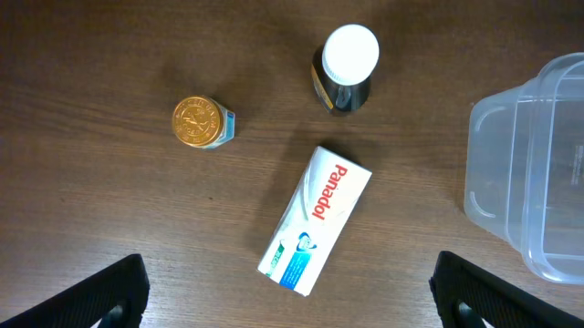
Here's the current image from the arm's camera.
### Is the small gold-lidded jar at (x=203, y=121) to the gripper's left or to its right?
Confirmed: left.

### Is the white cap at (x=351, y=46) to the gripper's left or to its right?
Confirmed: right.

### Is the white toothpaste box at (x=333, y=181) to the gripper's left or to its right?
Confirmed: right.

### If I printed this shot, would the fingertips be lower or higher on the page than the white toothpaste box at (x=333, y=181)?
In the shot, the fingertips appear lower than the white toothpaste box at (x=333, y=181).

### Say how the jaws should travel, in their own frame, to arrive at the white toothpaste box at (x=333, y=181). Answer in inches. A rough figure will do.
It's 1 inch right, 2 inches down and 6 inches forward.

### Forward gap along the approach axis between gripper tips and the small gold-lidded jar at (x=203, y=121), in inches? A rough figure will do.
That'd be 6 inches.

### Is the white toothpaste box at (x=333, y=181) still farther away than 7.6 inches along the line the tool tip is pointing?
nope

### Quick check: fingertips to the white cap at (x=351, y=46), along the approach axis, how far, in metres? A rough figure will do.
That'd be 0.10 metres.

